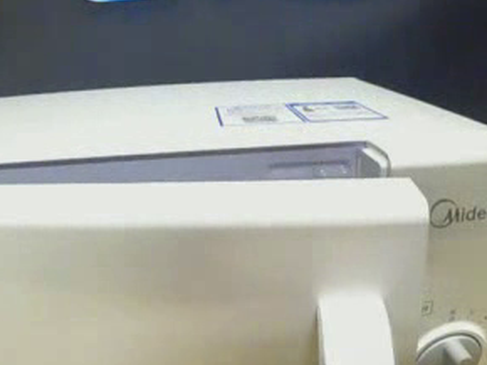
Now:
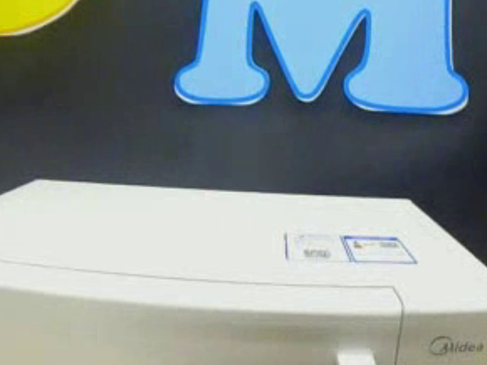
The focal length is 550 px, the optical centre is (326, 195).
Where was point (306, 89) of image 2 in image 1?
out of view
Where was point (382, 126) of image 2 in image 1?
[312, 8]
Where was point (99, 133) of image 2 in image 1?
out of view
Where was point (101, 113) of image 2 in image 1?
out of view
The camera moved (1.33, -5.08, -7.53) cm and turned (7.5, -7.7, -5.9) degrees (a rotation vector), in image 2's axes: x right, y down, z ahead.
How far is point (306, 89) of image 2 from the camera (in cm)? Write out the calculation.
Same point in image 1: out of view, so can't triangulate
Estimated depth ≈ 62.5 cm
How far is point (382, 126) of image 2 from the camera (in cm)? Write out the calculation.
Same point in image 1: (312, 8)
Lens distortion: too large to triangulate
Estimated depth ≈ 63.6 cm
